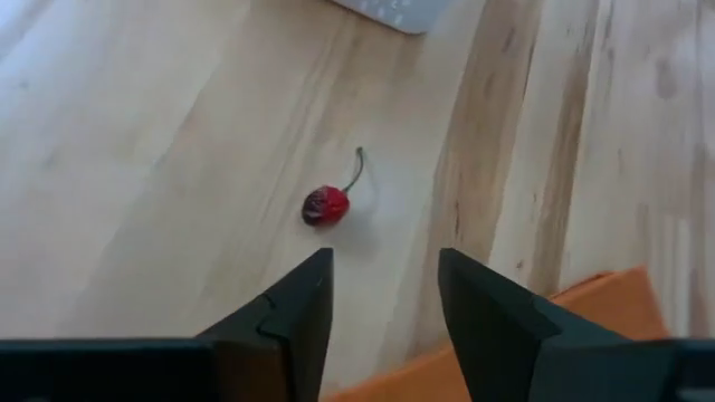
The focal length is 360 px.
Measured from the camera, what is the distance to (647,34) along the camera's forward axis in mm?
279

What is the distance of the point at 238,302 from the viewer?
0.543 feet

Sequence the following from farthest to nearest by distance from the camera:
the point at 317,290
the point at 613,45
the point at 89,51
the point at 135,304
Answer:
the point at 613,45 → the point at 89,51 → the point at 135,304 → the point at 317,290

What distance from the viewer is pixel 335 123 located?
0.657ft

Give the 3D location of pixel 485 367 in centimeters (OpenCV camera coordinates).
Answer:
(2.7, 3.5, 7.6)

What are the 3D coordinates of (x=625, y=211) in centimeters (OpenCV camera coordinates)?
(16.8, 0.5, 22.7)

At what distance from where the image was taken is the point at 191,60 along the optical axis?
192 mm

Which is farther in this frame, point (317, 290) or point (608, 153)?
point (608, 153)

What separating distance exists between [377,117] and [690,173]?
0.738ft

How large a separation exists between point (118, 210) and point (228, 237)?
1.99 inches

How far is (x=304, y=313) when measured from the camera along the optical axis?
0.07 meters

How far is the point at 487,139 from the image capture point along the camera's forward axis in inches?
8.63

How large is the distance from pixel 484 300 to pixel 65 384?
0.225 ft

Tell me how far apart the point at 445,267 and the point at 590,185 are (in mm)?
180

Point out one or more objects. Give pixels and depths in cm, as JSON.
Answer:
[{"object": "thin stem", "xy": [360, 169], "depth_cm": 19.2}]

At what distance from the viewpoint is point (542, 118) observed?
0.23 m

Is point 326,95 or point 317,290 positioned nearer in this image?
point 317,290

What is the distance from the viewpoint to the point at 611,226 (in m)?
0.22
